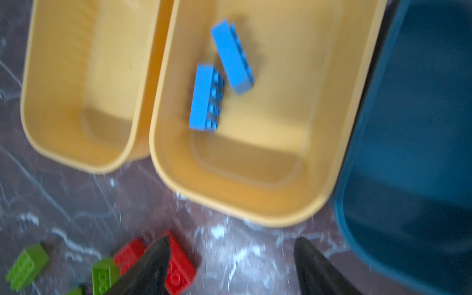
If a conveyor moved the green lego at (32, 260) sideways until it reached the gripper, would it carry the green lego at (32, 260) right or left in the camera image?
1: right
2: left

1

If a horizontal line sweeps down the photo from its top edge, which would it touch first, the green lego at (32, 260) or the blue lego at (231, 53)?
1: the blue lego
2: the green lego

1

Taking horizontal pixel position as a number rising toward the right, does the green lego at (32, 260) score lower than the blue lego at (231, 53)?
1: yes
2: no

1

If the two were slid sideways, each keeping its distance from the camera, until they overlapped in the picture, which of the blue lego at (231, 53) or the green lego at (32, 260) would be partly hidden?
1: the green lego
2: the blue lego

1

